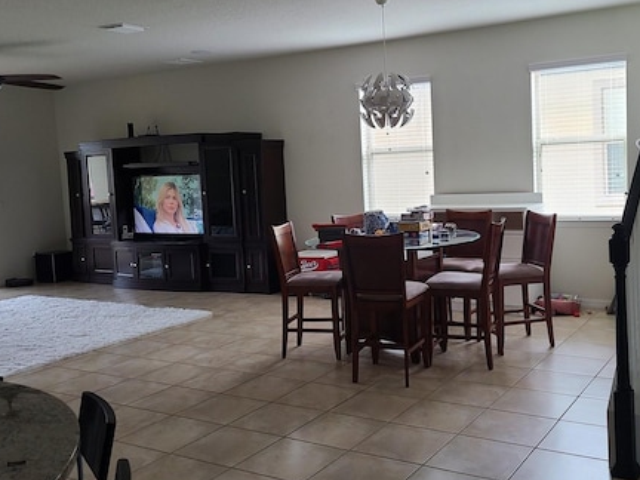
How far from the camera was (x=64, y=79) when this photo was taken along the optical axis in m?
8.92

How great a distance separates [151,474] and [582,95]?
4.71 m

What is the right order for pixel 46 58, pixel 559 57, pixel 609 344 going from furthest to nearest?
pixel 46 58 > pixel 559 57 > pixel 609 344

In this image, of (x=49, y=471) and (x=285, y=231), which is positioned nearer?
(x=49, y=471)

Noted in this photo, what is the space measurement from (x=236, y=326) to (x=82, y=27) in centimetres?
285

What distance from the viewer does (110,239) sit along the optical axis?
8762mm

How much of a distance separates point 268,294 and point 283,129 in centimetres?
188

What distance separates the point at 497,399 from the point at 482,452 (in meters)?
0.71

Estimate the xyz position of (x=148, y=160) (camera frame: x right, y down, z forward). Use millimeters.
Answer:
(-2173, -1018, 8743)

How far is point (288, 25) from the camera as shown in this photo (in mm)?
5863

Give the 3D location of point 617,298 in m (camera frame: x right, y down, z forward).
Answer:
(1.24, 0.25, 2.73)

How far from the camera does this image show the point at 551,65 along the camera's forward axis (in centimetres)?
590

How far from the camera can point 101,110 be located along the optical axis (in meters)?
9.29

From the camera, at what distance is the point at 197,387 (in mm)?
4447

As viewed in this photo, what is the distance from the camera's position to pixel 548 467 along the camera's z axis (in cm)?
296

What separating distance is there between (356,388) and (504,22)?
377 centimetres

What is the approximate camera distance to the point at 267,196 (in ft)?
24.8

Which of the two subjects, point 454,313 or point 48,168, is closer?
point 454,313

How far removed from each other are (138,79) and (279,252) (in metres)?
4.99

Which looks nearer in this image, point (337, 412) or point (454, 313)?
point (337, 412)

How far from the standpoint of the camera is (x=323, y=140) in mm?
7442

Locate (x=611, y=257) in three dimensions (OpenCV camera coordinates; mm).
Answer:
(1205, 72, 2697)

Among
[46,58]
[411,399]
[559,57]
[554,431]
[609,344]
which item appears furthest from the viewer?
[46,58]
